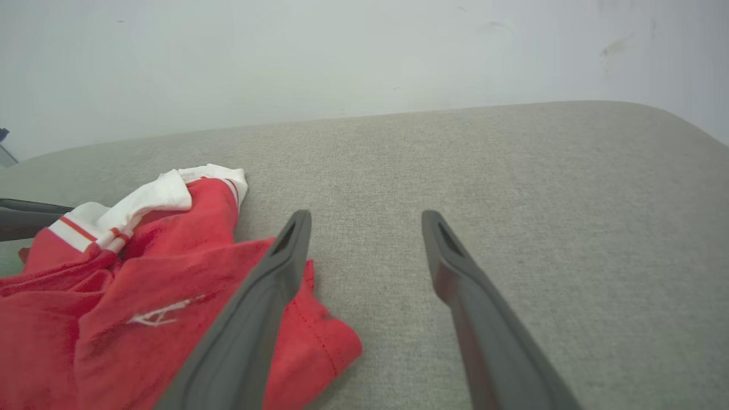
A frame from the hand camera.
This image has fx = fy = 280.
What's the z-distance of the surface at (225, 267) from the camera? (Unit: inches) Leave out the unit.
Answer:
5.0
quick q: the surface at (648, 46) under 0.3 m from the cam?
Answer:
no
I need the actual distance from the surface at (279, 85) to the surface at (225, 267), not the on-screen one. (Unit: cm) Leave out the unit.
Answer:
48.3
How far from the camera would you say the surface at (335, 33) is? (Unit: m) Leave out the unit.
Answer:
0.462
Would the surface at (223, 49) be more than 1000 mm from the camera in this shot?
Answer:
no
